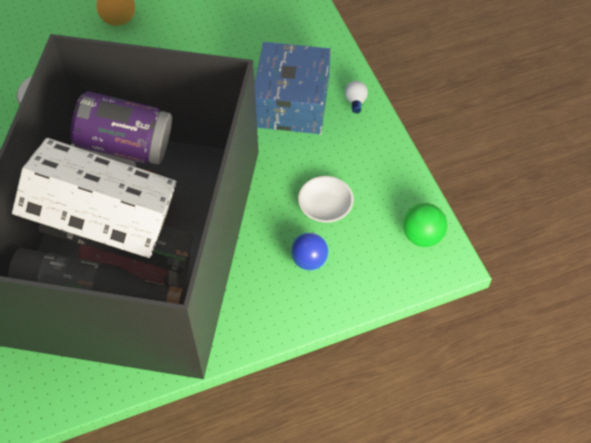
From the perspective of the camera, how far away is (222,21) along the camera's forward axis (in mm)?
1595

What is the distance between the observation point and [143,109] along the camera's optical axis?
1226mm

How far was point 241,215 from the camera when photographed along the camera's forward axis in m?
1.35

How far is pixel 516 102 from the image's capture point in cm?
248.2

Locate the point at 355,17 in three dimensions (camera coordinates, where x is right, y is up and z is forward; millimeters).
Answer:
(182, 613, 2657)

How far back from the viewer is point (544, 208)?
2296 mm

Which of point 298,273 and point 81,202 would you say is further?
point 298,273

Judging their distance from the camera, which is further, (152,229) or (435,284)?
(435,284)

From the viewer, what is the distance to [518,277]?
2.19 meters

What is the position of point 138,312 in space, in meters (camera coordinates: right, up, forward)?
(-0.191, -0.111, 1.076)

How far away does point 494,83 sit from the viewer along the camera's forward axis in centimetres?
252.0

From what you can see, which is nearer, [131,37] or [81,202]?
[81,202]

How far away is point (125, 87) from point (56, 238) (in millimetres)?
254

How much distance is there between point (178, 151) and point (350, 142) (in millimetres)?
281

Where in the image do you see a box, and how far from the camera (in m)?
(292, 87), 1.413 m

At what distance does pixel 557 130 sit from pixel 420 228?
1.28 meters

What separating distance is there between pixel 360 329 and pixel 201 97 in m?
0.42

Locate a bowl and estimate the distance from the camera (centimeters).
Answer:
(326, 198), 138.7 centimeters

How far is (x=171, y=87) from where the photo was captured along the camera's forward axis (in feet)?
4.36
